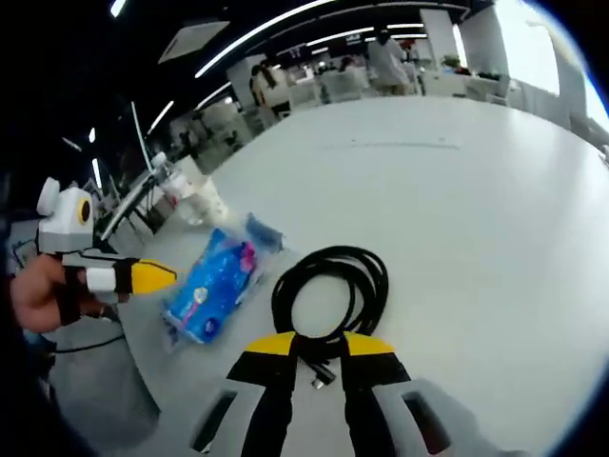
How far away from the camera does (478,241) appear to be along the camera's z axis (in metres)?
0.158

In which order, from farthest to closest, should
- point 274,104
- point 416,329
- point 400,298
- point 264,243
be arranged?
point 274,104 → point 264,243 → point 400,298 → point 416,329

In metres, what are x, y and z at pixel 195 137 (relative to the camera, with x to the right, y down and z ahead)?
(-2.592, -2.191, 3.480)

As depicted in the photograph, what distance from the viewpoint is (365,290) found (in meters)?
0.163

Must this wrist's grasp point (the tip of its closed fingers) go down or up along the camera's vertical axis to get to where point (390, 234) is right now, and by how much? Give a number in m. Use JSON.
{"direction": "up", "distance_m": 0.058}

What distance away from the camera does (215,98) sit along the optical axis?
10.705 ft

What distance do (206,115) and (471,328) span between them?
4.784 m

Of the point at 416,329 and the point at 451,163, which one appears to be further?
the point at 451,163

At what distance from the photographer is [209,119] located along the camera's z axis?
131.37 inches

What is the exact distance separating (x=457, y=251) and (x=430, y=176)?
0.456ft

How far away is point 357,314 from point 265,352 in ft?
0.336

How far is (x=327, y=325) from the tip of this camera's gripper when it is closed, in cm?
4.1

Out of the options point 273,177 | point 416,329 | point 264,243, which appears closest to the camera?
point 416,329

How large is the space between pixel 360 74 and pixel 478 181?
2572mm

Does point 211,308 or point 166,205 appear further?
point 166,205

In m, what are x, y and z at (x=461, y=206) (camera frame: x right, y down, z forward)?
(0.181, -0.038, 0.196)

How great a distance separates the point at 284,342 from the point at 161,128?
513.8 cm

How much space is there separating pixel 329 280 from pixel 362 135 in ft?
1.240

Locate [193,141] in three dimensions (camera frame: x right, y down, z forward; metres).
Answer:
(-2.644, -2.116, 3.507)

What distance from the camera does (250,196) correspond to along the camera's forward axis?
0.379 meters

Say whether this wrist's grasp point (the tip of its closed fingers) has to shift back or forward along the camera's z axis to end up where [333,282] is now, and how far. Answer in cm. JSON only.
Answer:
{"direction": "forward", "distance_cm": 6.3}

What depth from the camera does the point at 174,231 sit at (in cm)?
41.9

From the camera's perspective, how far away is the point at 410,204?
0.227 metres

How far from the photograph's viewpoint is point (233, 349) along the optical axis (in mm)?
169

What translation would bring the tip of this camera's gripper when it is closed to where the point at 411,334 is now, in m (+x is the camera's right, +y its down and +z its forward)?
(0.066, 0.021, 0.004)

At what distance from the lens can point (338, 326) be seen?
5.92 inches

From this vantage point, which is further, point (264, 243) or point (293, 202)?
point (293, 202)
